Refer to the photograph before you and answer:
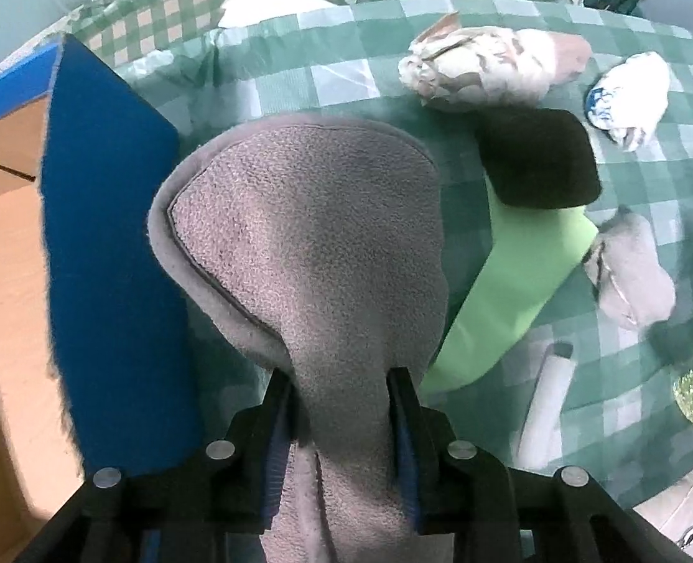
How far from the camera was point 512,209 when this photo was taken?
19.3cm

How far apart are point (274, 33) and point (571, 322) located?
257mm

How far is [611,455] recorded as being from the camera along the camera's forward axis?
19.8 centimetres

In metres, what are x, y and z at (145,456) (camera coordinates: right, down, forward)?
(-0.081, 0.071, 0.128)

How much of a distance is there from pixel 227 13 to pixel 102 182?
2.021 ft

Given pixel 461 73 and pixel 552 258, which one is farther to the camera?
pixel 552 258

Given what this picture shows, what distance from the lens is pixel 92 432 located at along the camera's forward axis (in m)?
0.097

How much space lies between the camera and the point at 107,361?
4.55 inches

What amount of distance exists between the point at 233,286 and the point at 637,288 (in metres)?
0.206

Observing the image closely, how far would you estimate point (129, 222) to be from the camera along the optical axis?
0.473ft

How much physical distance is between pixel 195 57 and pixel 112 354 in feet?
0.625

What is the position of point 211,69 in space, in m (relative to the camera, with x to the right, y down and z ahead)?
(-0.084, -0.133, 0.202)

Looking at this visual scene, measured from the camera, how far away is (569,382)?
0.615ft

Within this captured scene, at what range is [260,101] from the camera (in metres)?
0.203

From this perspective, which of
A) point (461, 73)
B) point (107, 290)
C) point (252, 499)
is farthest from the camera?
point (461, 73)

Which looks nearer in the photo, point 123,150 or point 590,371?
point 123,150

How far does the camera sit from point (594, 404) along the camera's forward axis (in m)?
0.199

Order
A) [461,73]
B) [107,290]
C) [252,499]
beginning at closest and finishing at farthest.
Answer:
[252,499] < [107,290] < [461,73]

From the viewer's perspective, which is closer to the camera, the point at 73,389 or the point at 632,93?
the point at 73,389

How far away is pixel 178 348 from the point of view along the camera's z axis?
18.4cm

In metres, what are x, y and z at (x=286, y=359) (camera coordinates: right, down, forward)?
(-0.017, 0.022, 0.106)

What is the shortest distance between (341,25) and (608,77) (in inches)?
6.89

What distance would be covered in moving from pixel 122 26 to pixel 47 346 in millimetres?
703
